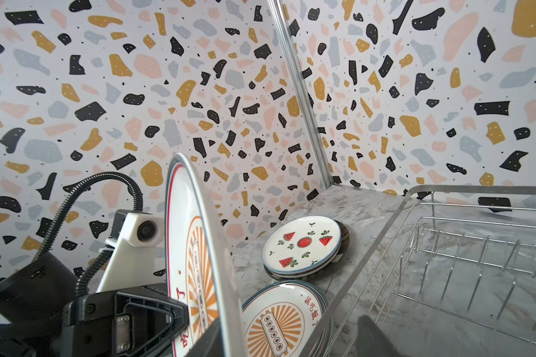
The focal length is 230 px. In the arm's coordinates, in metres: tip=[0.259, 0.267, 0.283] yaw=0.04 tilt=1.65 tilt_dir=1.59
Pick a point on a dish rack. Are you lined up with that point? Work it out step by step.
Dish rack: pixel (486, 287)
Where the gripper would land if it went straight down: below the picture
Offset right in the picture ≈ 0.238 m
Offset up in the picture ≈ 0.209 m
Picture right, in the arm's axes = (cos(yaw), sin(yaw)) = (cos(0.04), sin(0.04)) = (0.999, 0.040)
Picture up, in the arm's axes = (-sin(yaw), cos(yaw)) = (-0.040, 0.999)
Move = offset right × picture right + offset up × picture up = 0.238 × (0.999, 0.040) + 0.209 × (-0.040, 0.999) = (0.229, 0.218) m
Goal = tip + move = (0.259, 0.267) + (0.229, 0.218) = (0.488, 0.485) m
Distance to move = √(0.229² + 0.218²) = 0.316 m
Lined up (within 0.02 m)? 0.316 ≥ 0.02, so no
